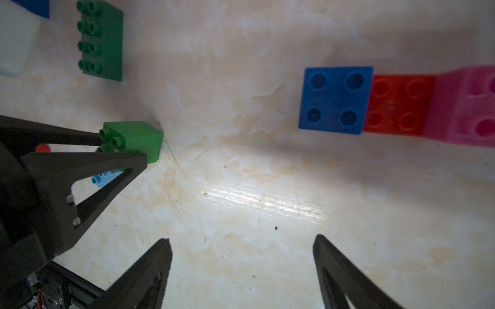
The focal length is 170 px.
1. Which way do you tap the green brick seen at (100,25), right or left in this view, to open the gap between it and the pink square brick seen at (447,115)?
left
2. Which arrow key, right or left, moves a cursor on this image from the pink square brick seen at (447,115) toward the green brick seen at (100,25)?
left
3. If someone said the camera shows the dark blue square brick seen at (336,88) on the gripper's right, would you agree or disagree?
agree
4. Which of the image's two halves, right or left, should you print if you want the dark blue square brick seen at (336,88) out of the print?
left
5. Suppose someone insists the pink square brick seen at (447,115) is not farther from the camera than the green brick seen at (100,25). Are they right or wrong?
right
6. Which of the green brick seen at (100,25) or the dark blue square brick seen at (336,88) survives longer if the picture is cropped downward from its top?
the dark blue square brick
